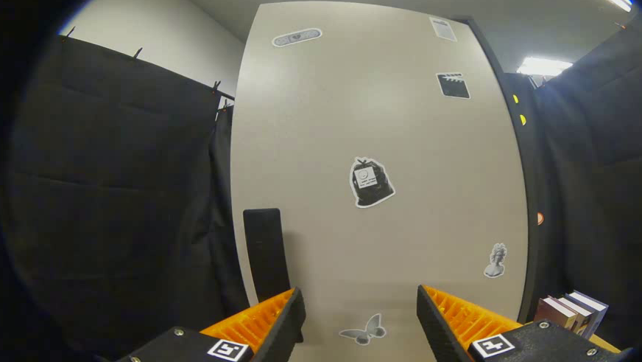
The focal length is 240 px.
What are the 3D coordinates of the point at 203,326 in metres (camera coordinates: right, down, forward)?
(-0.539, 0.686, 0.752)

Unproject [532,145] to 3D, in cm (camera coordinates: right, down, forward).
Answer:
(100.8, -21.5, 82.4)

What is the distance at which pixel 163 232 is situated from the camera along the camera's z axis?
0.807 metres

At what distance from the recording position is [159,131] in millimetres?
896

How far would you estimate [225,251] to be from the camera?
3.181ft

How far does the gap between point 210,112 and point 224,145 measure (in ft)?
0.872

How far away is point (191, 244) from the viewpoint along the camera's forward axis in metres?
0.897

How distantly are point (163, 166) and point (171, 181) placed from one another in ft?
0.262

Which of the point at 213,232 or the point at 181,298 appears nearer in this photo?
the point at 181,298

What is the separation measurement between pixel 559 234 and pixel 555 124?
1.986ft

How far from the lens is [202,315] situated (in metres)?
0.777

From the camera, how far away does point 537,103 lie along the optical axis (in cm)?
82.7

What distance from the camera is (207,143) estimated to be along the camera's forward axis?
1.166 m

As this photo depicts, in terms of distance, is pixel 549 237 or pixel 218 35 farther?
pixel 218 35

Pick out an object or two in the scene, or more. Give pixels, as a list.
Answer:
- cabinet door (378, 209)
- dark handle (266, 254)

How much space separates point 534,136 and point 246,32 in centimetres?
252.5

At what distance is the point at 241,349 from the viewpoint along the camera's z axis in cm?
7.0

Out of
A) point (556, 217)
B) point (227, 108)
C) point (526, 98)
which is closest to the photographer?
point (556, 217)
